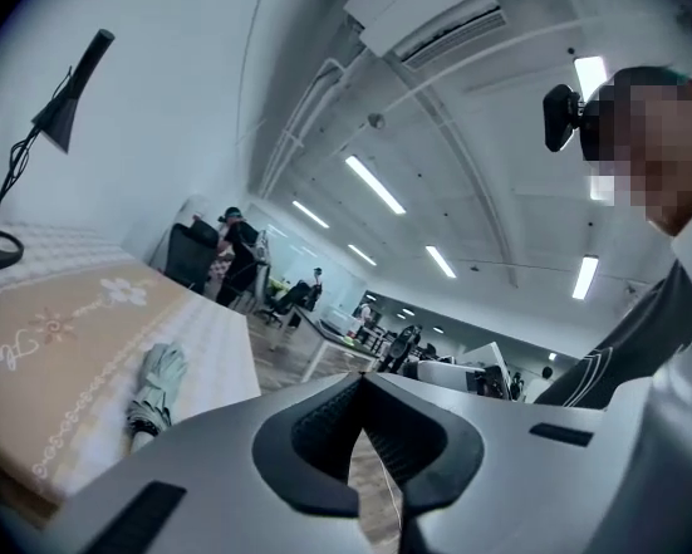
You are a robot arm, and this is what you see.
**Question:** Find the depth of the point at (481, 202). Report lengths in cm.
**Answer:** 227.0 centimetres

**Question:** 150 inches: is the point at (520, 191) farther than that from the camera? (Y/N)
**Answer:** N

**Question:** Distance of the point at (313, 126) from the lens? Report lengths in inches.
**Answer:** 118.4 inches

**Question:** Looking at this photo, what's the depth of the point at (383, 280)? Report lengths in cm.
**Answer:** 499.7 centimetres

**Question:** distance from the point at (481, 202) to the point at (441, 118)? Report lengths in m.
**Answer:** 1.349 metres

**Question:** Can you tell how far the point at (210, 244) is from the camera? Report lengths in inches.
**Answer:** 56.8 inches

